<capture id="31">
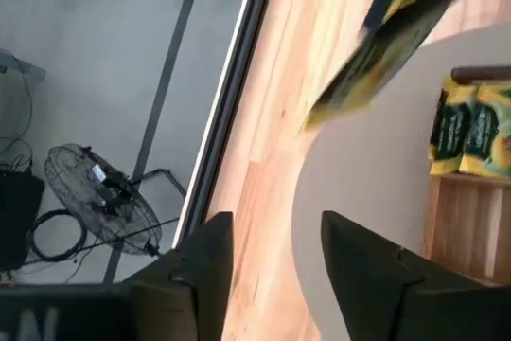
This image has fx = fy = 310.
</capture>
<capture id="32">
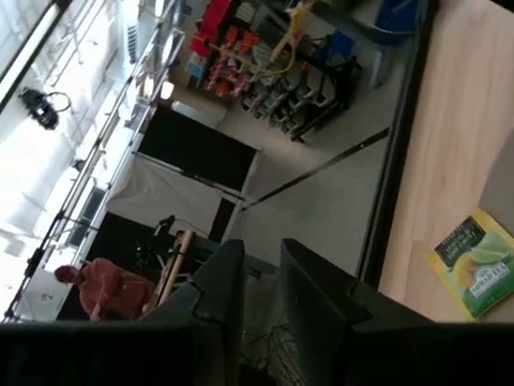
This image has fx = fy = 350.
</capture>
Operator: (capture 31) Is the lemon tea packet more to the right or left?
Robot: right
